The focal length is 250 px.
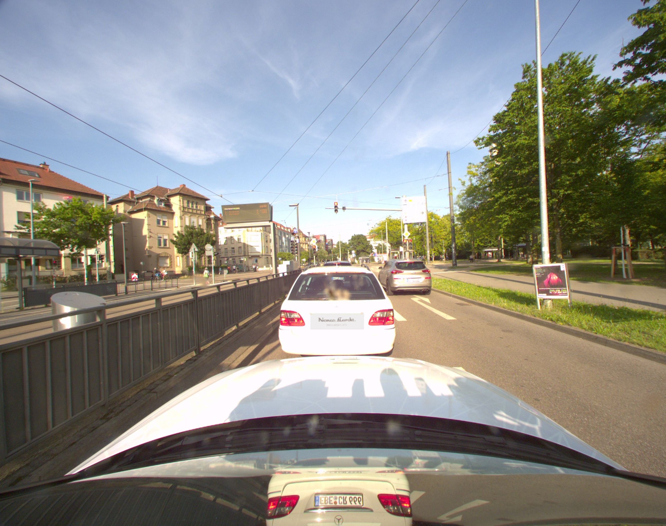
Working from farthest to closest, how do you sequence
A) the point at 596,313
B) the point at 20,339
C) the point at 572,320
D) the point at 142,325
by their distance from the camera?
the point at 20,339 → the point at 596,313 → the point at 572,320 → the point at 142,325

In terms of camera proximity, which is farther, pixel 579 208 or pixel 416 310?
pixel 579 208

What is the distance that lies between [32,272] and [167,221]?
19488mm

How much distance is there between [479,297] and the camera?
9.01 meters

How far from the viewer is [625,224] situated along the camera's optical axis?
499 inches

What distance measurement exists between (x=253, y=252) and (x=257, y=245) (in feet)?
8.17

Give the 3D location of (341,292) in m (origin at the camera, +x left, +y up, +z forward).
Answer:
(-0.06, -0.45, 3.64)

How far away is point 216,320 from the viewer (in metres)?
4.28

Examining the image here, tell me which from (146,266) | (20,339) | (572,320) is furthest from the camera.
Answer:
(146,266)

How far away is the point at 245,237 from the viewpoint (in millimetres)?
74459

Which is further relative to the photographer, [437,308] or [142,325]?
[437,308]

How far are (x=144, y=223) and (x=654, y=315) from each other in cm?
5681

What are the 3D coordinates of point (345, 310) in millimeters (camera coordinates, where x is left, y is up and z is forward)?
(-113, -667, 3402)

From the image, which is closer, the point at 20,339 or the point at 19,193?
the point at 20,339

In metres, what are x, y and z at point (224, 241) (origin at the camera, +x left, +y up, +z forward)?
(35.85, 6.45, 79.04)

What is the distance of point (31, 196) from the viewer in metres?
33.6

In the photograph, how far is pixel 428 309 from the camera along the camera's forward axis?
25.8 ft

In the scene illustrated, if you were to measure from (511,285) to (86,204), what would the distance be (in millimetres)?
43585

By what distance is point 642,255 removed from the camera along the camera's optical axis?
29601 millimetres

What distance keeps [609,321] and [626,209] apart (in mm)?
9485

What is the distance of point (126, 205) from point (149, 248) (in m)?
9.60

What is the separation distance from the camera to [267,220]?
865cm

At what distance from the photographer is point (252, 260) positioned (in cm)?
7220
